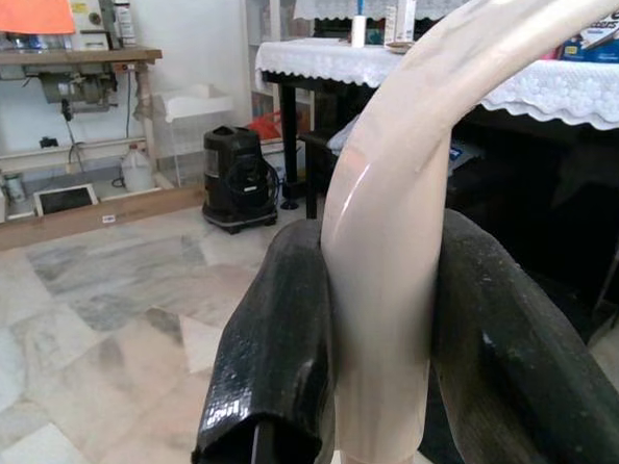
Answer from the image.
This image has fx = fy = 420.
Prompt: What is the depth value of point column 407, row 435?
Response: About 94 mm.

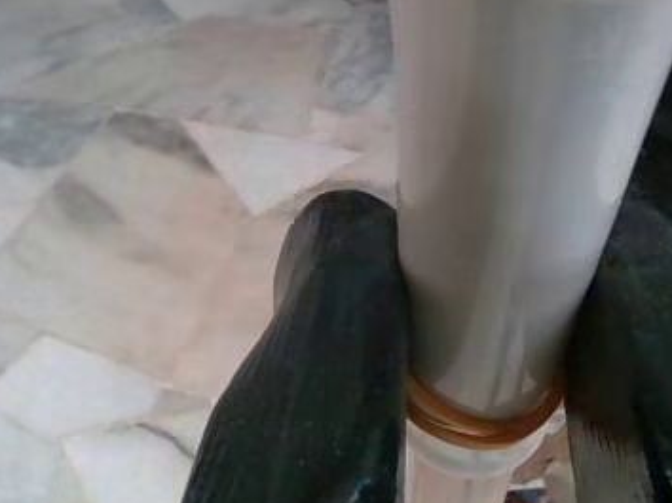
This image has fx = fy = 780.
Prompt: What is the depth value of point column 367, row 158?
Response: About 1197 mm.

